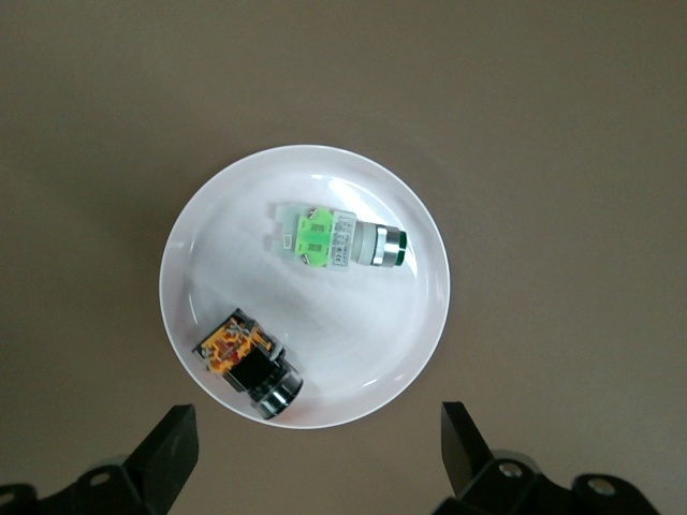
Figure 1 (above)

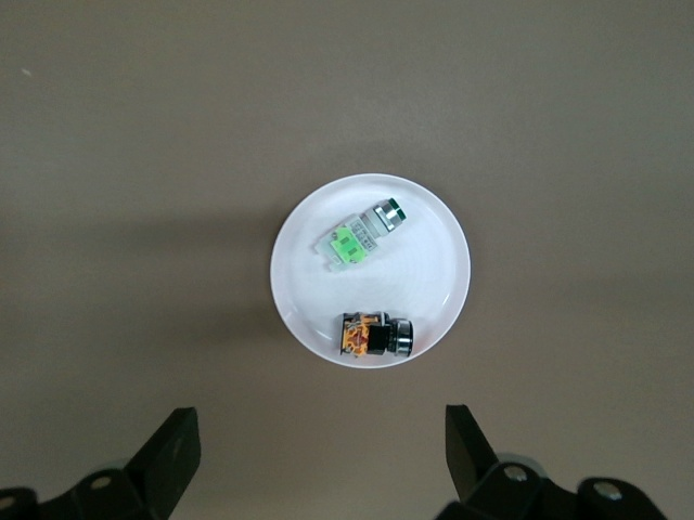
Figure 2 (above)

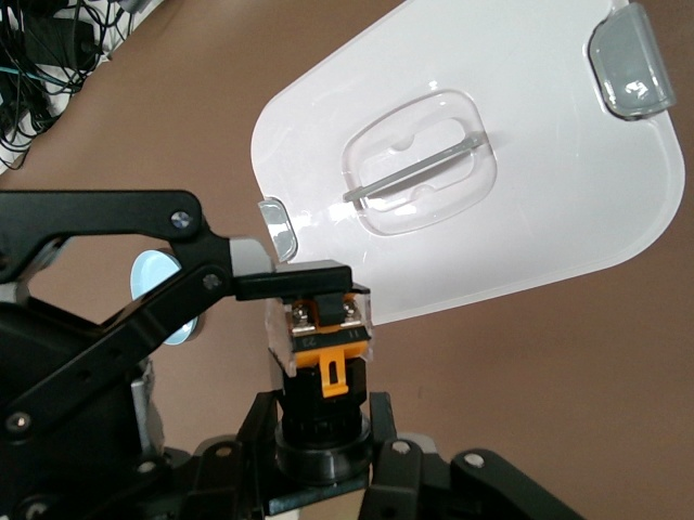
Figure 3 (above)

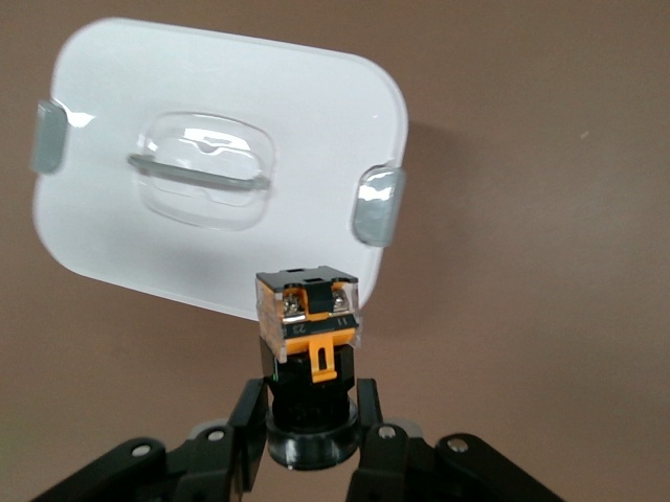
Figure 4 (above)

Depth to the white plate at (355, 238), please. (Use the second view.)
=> 0.366 metres
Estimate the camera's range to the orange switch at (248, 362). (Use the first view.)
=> 0.256 metres
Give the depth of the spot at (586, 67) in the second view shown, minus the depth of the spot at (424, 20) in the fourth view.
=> -0.092 metres
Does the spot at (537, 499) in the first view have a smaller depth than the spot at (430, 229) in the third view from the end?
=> yep
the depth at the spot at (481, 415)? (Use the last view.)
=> 0.481 metres
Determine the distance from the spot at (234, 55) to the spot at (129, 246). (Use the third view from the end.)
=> 0.198 metres
